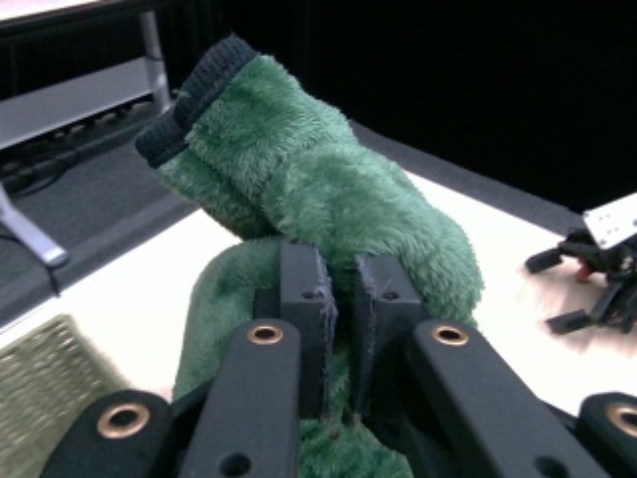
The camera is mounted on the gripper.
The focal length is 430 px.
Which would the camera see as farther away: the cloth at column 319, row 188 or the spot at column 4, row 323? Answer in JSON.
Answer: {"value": "spot at column 4, row 323"}
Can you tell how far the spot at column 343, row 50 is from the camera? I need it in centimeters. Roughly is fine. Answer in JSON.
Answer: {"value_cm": 163}
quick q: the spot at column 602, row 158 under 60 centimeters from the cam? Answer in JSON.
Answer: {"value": false}
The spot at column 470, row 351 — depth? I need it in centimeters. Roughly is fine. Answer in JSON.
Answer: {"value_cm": 7}
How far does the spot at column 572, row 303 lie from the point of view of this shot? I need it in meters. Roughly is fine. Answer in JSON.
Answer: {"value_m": 0.54}
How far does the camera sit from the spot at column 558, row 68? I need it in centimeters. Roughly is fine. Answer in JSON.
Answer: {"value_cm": 118}
